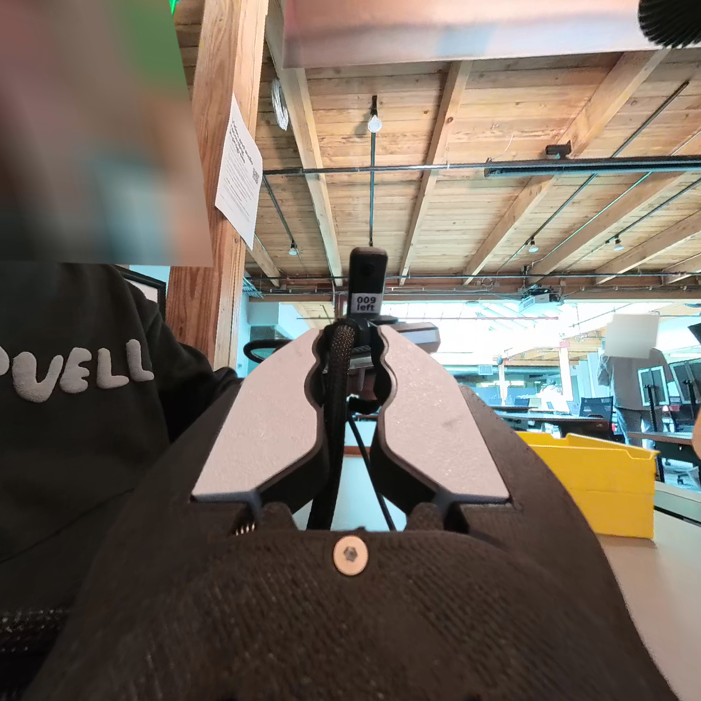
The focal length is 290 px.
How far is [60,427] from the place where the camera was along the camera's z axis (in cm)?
24.2

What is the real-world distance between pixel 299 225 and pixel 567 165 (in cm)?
320.7

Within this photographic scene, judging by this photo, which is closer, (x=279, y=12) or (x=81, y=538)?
(x=81, y=538)

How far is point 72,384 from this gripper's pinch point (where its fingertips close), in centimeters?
27.1

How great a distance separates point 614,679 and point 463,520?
0.026m

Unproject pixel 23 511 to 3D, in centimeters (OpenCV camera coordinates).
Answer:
(-23.0, 11.3, 20.7)

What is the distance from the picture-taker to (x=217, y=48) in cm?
109.0

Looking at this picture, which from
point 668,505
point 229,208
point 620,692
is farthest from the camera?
point 229,208

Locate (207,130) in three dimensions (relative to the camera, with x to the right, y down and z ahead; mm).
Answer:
(-498, -765, 1024)

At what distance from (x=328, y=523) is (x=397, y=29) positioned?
6.429 ft

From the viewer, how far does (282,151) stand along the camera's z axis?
10.045 ft

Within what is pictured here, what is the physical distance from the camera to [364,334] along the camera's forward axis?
0.143 m

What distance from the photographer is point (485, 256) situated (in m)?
4.663

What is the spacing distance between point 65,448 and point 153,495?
268 millimetres

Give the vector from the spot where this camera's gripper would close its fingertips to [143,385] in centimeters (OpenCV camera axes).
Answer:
(-23.4, 4.8, 18.8)

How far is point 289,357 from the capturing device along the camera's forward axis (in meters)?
0.106

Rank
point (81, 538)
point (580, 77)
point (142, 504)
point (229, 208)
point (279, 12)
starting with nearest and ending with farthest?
point (142, 504) → point (81, 538) → point (229, 208) → point (279, 12) → point (580, 77)

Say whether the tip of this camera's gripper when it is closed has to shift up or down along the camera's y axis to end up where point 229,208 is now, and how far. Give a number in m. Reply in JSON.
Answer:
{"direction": "up", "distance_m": 0.471}

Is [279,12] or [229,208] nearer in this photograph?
[229,208]

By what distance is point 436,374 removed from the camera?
98 mm

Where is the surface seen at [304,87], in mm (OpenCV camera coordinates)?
(-357, -2038, 2276)

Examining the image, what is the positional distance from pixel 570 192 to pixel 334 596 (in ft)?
16.083

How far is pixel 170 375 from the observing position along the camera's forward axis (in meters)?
0.385

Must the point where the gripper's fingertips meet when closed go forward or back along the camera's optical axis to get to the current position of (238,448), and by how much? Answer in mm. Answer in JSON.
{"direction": "back", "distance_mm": 72}

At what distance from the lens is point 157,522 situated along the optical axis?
58 millimetres
